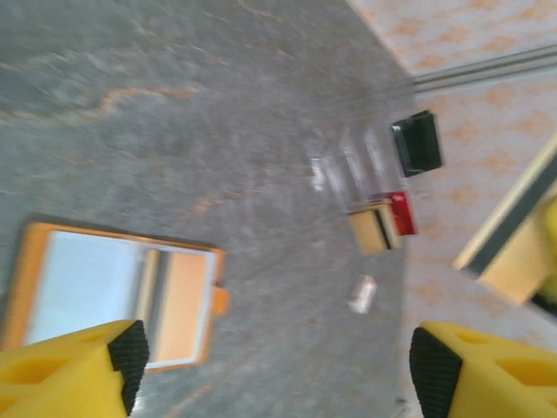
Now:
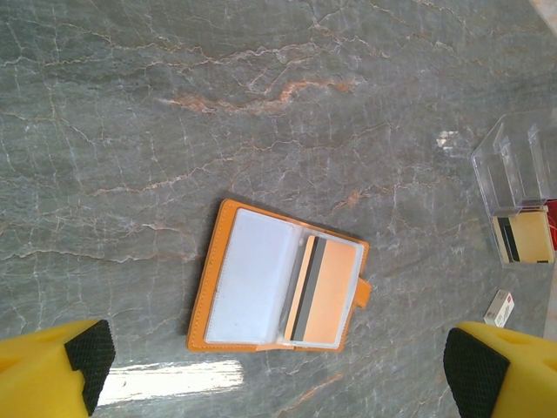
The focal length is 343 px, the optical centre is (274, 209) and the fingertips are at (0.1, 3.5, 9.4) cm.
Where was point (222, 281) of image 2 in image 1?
[38, 316]
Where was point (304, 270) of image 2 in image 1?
[147, 287]
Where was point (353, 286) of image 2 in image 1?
[206, 295]
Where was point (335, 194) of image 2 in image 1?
[179, 204]
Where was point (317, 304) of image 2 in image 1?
[167, 320]
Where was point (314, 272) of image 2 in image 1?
[159, 288]
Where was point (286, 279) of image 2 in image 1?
[126, 299]
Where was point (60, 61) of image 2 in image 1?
out of view
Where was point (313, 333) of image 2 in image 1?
[168, 350]
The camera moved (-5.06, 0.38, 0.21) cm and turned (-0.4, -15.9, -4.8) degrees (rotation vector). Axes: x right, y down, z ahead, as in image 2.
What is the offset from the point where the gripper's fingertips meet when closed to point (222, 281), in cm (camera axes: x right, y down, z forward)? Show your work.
Same point in image 1: (38, 316)
Lens distortion: small
With the camera's turn undone = (38, 316) rotated by (0.4, 15.9, 4.8) degrees = (152, 286)
Parallax in x = 152 - 222 = -70 px
Pixels from centre = 152 - 274 = -122 px
Depth = (focal length * move right - pixels from centre * move ahead) / parallax = (343 * (-5.06) - (-122) * 0.21) / (-70) = (-1735.58 - (-25.62)) / (-70) = -1709.96 / (-70) = 24.4 cm
Right of the camera = (x - centre x) * depth / focal length = (222 - 274) * 24.4 / 343 = -3.7 cm
Down from the camera = (y - centre y) * depth / focal length = (281 - 209) * 24.4 / 343 = 5.1 cm
From the fingertips = (right, down, depth) - fingertips = (-3.7, 5.1, 24.4) - (0.1, 3.5, 9.4) = (-3.8, 1.6, 15.0) cm
If I closed now, would that point be between the fingertips? no
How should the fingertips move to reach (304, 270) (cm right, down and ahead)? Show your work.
Same point in image 1: (147, 287)
Lens distortion: small
With the camera's turn undone = (147, 287) rotated by (0.4, 15.9, 4.8) degrees = (242, 273)
Parallax in x = 242 - 304 = -62 px
Pixels from centre = 242 - 274 = -32 px
Depth = (focal length * move right - pixels from centre * move ahead) / parallax = (343 * (-5.06) - (-32) * 0.21) / (-62) = (-1735.58 - (-6.72)) / (-62) = -1728.86 / (-62) = 27.9 cm
Right of the camera = (x - centre x) * depth / focal length = (304 - 274) * 27.9 / 343 = 2.4 cm
Down from the camera = (y - centre y) * depth / focal length = (270 - 209) * 27.9 / 343 = 5.0 cm
From the fingertips = (right, down, depth) - fingertips = (2.4, 5.0, 27.9) - (0.1, 3.5, 9.4) = (2.3, 1.5, 18.5) cm
If I closed now, would that point be between the fingertips? no
